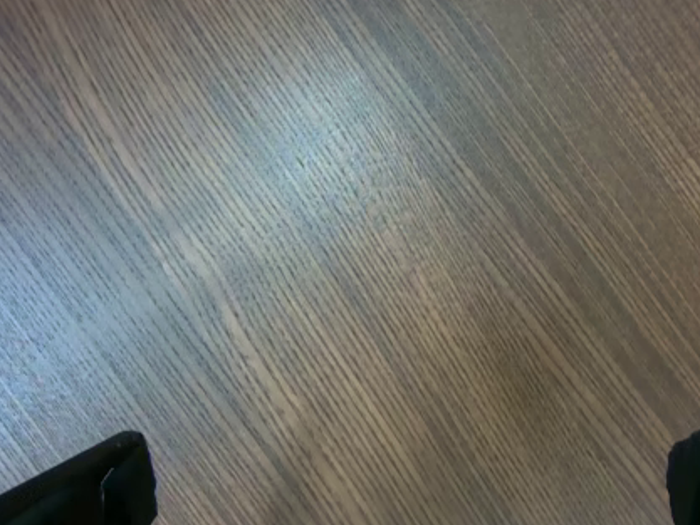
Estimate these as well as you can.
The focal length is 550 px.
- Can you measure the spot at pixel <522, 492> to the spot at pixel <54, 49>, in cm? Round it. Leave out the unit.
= 24
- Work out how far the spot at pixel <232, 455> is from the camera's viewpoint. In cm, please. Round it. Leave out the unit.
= 21
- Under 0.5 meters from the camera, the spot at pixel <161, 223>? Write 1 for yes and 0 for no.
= 1
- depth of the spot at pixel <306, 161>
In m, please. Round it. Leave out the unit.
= 0.21
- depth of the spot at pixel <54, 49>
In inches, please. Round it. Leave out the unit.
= 8
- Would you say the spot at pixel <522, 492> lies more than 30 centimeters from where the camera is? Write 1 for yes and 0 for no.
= 0
